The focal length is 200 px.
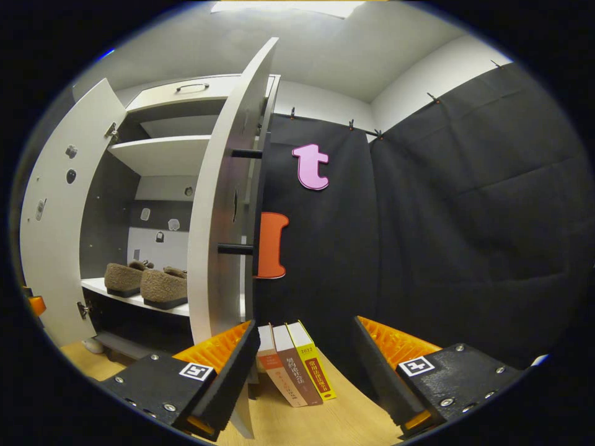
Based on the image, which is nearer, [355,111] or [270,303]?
[270,303]

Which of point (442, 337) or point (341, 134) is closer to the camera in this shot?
point (442, 337)

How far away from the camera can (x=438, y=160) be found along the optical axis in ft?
2.21

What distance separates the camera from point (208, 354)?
3.32 inches

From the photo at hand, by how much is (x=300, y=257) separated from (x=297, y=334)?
40.7cm

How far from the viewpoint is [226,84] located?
1.506ft

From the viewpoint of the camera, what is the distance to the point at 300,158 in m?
0.94

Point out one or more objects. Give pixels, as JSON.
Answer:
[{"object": "shoes", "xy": [121, 279]}]

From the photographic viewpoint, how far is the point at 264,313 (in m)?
0.74

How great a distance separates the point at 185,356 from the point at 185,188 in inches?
31.59

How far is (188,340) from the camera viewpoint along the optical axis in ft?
1.62

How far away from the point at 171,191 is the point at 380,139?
120.5 cm

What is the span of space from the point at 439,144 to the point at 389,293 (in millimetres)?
836

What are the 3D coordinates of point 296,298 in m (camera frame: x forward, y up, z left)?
(0.777, -0.357, 0.005)

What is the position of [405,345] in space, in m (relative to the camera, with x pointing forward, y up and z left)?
(0.084, -0.083, -0.064)

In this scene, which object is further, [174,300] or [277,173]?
[277,173]

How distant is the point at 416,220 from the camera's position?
77.9cm

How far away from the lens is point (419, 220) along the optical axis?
763 millimetres
